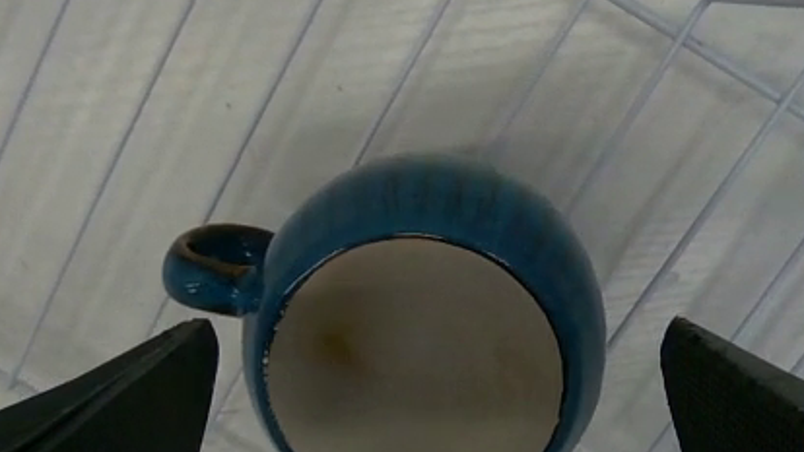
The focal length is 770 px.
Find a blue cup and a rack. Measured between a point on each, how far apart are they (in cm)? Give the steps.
Blue cup: at (422, 317), depth ≈ 15.5 cm
Rack: at (8, 68), depth ≈ 23.5 cm
Difference in the image plane ≈ 14.7 cm
Depth difference = 23.5 - 15.5 = 8.0 cm
Straight-line distance = √(difference in the image plane² + depth difference²) = √(14.7² + 8.0²) = 16.7 cm
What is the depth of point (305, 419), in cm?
16.2
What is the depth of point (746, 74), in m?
0.221
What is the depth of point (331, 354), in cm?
15.8
